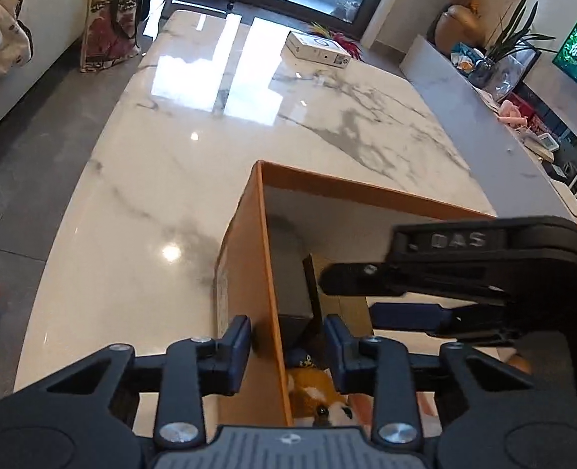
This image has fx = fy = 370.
Q1. Let me know the depth of the surface at (x=8, y=93). Round it.
A1. 64 centimetres

Q2. Work out whether the surface at (x=71, y=205) or the surface at (x=233, y=180) is the more distant one.
A2. the surface at (x=233, y=180)

Q3. If I'm looking through this camera, how far away is the surface at (x=309, y=372)? Round it.
A3. 20 centimetres

Q4. Could you estimate how far the surface at (x=256, y=369) is from the camera? Round it.
A4. 15 centimetres

Q5. Distance of the surface at (x=382, y=95) from the lens? Round it.
A5. 69 centimetres

Q6. Let me know the depth of the surface at (x=486, y=17). Round it.
A6. 182 centimetres

Q7. dist the surface at (x=256, y=369) to the surface at (x=309, y=372)? Round it.
A7. 6 centimetres

